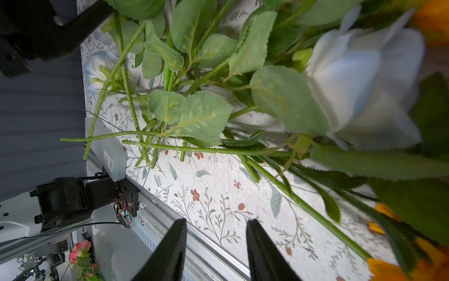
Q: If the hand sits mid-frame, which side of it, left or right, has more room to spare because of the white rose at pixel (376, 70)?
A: left
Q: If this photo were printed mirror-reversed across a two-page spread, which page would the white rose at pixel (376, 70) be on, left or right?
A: left
